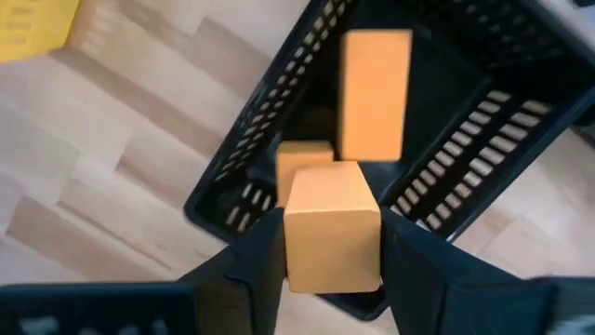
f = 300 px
Sighting down the gripper, is the black bin near x=252, y=177 within 3 cm of that line? Answer yes or no.
no
How far must I push the gripper forward so the fingertips line up with the black bin near x=252, y=177 in centimeters? Round it. Just the number.
8
What is the distance that the fingertips are from the orange block near x=332, y=223 in centimeters? Round it. Just the number.
2
